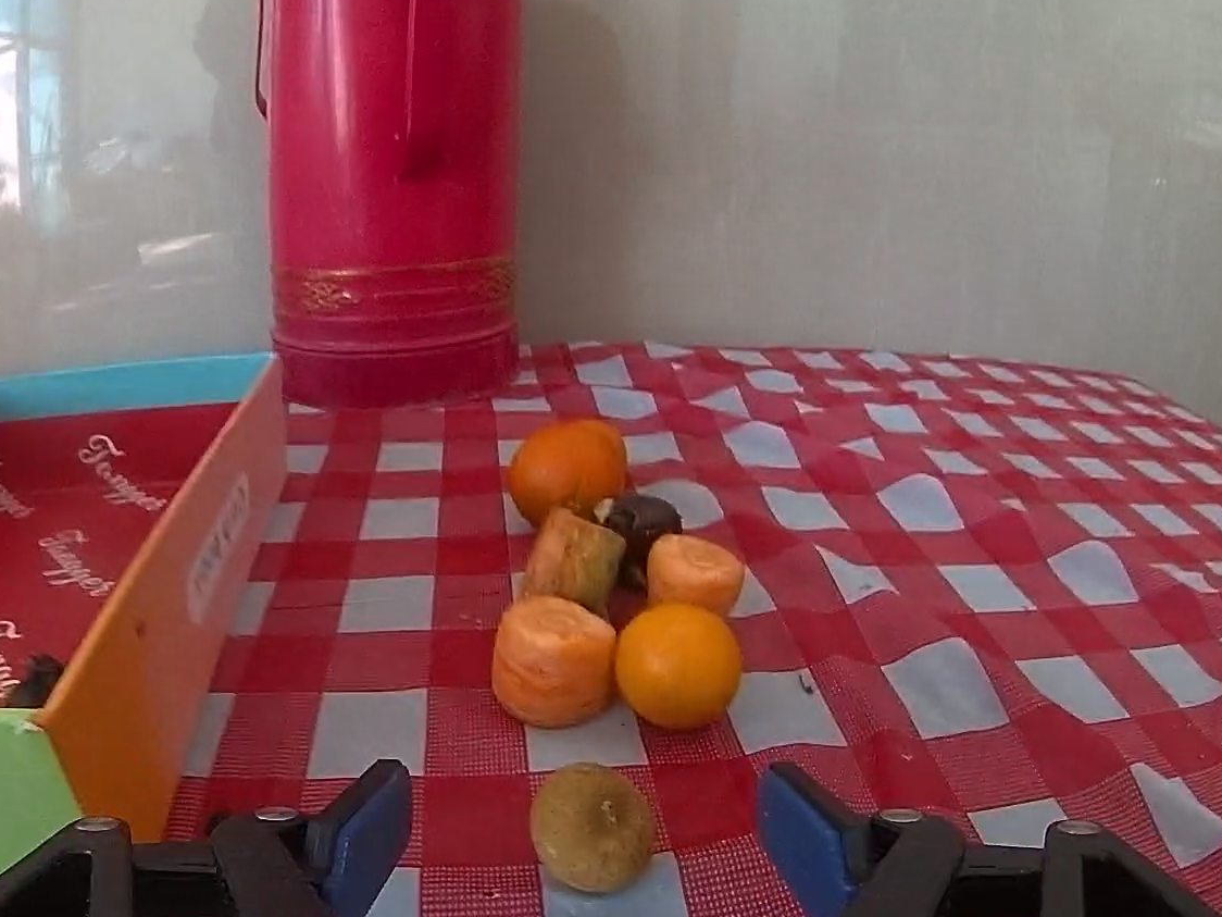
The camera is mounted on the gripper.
Sweeping upward from the bottom border of the picture, would the orange fruit @ (680, 661) be reached after the brown kiwi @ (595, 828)? -> yes
If the image were mistakenly rotated 180 degrees, which side of centre would the colourful cardboard box @ (82, 519) land on, left or right? -> right
